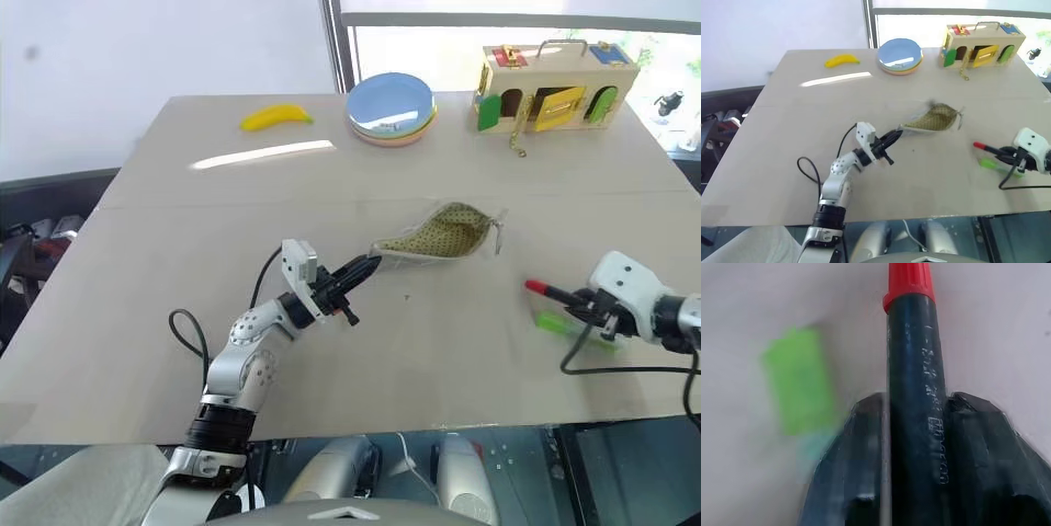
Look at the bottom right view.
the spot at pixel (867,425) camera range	7.6 cm.
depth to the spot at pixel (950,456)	7.5 cm.
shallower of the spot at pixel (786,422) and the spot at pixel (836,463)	The spot at pixel (836,463).
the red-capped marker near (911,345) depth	9.2 cm.
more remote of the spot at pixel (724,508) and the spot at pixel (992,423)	The spot at pixel (724,508).
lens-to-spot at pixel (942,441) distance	7.7 cm.
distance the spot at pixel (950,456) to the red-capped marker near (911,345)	3.6 cm.
